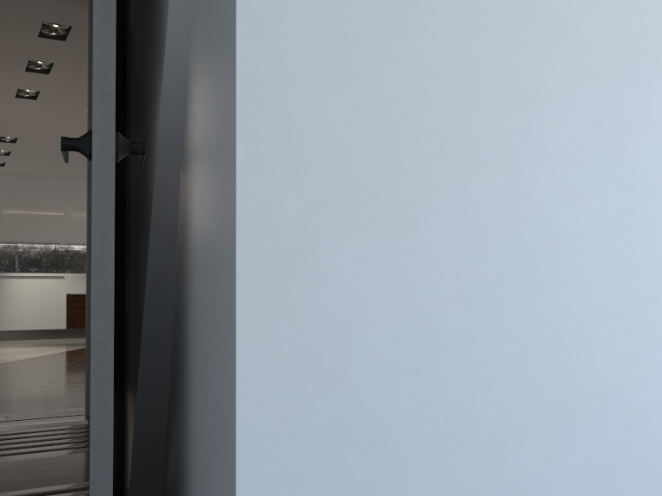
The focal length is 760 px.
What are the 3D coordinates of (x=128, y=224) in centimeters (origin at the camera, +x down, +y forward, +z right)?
(-7, 235, -60)

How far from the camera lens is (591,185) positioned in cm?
109

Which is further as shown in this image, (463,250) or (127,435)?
(127,435)

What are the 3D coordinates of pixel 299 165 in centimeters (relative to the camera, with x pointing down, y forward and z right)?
(-10, 97, -4)

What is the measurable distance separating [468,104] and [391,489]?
0.53m

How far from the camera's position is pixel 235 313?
0.94 metres

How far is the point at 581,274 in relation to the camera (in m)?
1.08

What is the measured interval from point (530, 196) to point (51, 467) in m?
2.59

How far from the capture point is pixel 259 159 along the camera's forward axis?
3.12ft

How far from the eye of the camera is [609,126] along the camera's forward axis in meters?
1.11

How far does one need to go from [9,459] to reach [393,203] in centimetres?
279

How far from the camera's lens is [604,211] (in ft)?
3.60

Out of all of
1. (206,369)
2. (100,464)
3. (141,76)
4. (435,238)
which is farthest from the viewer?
(141,76)

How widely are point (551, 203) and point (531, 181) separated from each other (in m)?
0.04

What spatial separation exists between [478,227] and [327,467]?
1.24 feet

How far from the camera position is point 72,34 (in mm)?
5567

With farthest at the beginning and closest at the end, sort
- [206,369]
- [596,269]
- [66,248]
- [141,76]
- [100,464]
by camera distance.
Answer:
[66,248], [141,76], [100,464], [206,369], [596,269]

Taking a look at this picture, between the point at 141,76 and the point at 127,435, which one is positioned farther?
the point at 127,435

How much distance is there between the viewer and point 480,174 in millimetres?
1039

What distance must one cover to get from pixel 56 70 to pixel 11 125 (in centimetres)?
244

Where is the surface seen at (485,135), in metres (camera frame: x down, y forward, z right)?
(-0.16, 1.05, 0.22)

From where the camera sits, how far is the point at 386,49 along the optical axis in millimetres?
1009

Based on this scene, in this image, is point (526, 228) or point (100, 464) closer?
point (526, 228)
